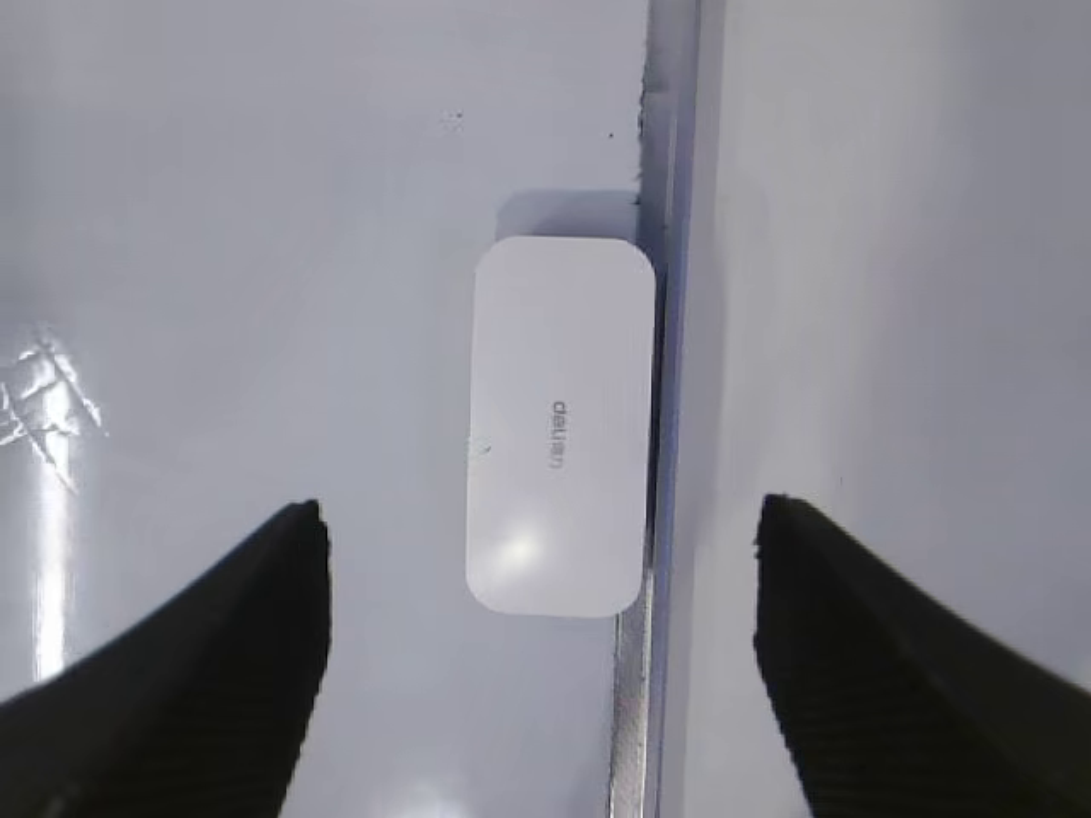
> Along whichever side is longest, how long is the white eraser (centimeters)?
13.1 cm
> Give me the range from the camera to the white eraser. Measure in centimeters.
28.3 cm
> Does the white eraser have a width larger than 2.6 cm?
yes
